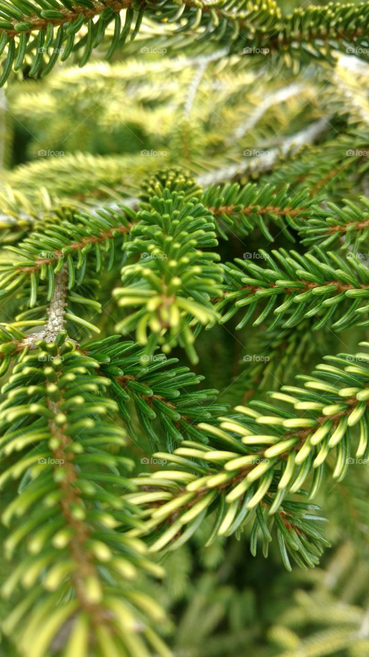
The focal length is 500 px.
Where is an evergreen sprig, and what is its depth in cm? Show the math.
Position in the image: (170, 272)
Edge pixels: (162, 349), (180, 182)
Apparent size = √((180 − 162)² + (349 − 182)²) = 168 px
Actual size ≈ 4.6 cm
Distance = focal length × actual size / apparent size = 500 × 4.6 / 168 = 13.7 cm
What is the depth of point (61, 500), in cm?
11.8
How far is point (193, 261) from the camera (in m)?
0.136
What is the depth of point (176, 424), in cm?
17.2
